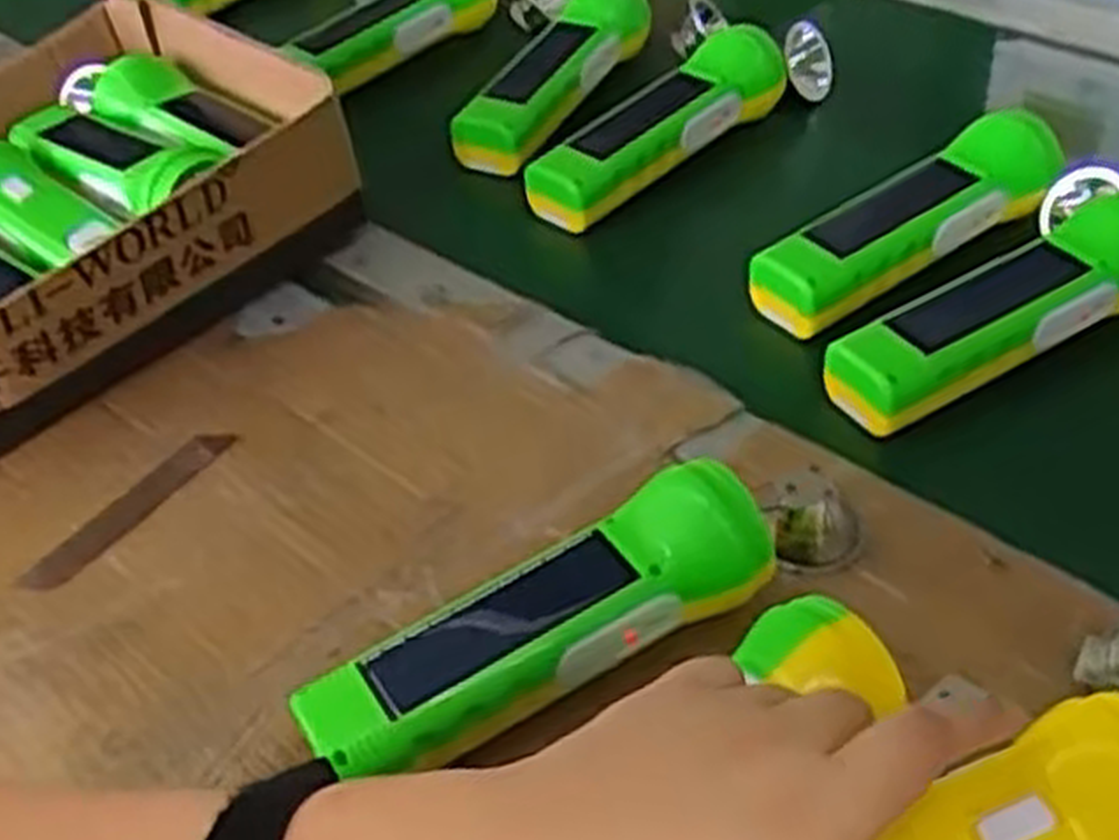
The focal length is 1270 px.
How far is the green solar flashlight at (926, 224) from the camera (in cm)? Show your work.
Edge pixels: (760, 314), (1055, 135)
Actual size ≈ 16.3 cm
Apparent size = sqrt((1055 - 760)^2 + (314 - 135)^2) = 345 px
Depth = focal length * actual size / apparent size = 1270 * 16.3 / 345 = 60.0 cm
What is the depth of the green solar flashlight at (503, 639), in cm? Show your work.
Edge pixels: (324, 760), (758, 502)
Actual size ≈ 16.8 cm
Apparent size = sqrt((758 - 324)^2 + (760 - 502)^2) = 505 px
Depth = focal length * actual size / apparent size = 1270 * 16.8 / 505 = 42.2 cm
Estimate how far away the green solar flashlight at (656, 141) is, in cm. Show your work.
Edge pixels: (539, 217), (779, 44)
Actual size ≈ 16.3 cm
Apparent size = sqrt((779 - 539)^2 + (217 - 44)^2) = 296 px
Depth = focal length * actual size / apparent size = 1270 * 16.3 / 296 = 69.9 cm
